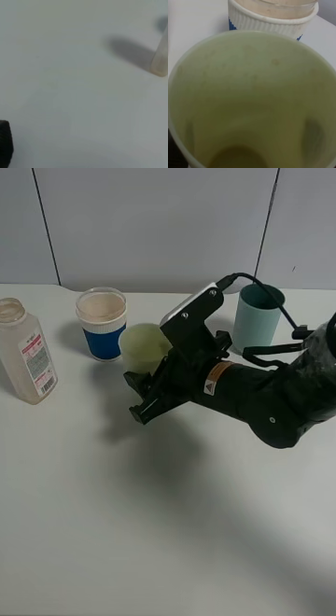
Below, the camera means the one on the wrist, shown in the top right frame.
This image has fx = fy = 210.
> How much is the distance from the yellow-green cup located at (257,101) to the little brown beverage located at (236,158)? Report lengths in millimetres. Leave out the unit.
54
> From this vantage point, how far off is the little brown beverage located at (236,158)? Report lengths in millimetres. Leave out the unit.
170
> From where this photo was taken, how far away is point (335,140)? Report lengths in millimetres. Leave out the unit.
93
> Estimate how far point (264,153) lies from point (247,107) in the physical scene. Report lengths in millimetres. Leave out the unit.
44
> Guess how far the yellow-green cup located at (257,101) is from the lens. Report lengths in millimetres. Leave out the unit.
148
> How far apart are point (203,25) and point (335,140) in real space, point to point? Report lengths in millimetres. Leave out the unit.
257
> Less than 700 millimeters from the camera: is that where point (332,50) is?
yes
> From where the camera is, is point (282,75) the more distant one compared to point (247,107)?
no
